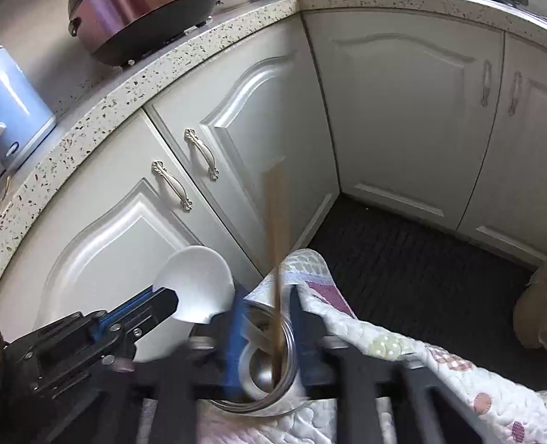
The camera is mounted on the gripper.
<question>Camera-to-pixel (437, 106) range? A rough figure will do.</question>
<answer>Pixel (437, 106) sits 19 inches from the camera.</answer>
<question>Which lies at a shorter distance from the camera: pixel (327, 293) or pixel (430, 333)?</question>
<answer>Looking at pixel (327, 293) and pixel (430, 333), the camera sits closer to pixel (327, 293).</answer>
<question>Find the distance between pixel (240, 84) and the camera. A rough figure will do.</question>
<answer>The scene depth at pixel (240, 84) is 16 inches.</answer>
<question>Which one is more in the foreground, pixel (164, 20) or pixel (453, 109)?</question>
<answer>Between pixel (453, 109) and pixel (164, 20), the nearer to the camera turns out to be pixel (164, 20).</answer>
<question>I'd like the distance from the camera to pixel (436, 57). A rough figure will do.</question>
<answer>Pixel (436, 57) lies at roughly 15 inches from the camera.</answer>
<question>Say how far pixel (437, 106) is from pixel (164, 20). A rough figure will do.</question>
<answer>The Euclidean distance from pixel (437, 106) to pixel (164, 20) measures 23 inches.</answer>
